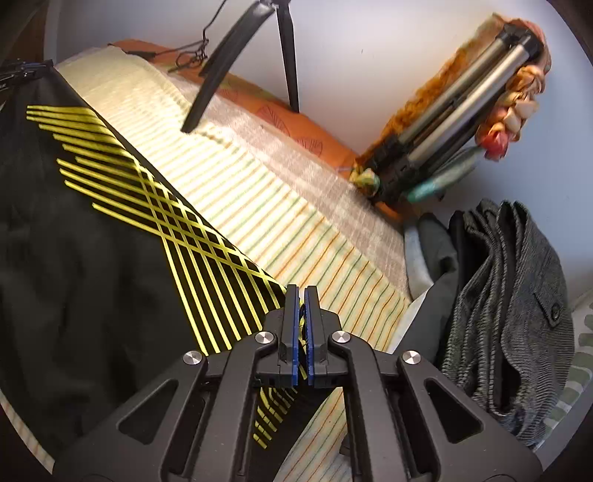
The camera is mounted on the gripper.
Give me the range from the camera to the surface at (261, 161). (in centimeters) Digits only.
22.0
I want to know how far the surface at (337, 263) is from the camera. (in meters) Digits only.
0.202
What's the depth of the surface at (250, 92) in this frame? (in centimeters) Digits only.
26.7
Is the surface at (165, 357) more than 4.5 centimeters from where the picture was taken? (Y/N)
Y
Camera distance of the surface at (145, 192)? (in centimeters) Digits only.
14.6
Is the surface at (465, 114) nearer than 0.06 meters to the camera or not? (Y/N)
N
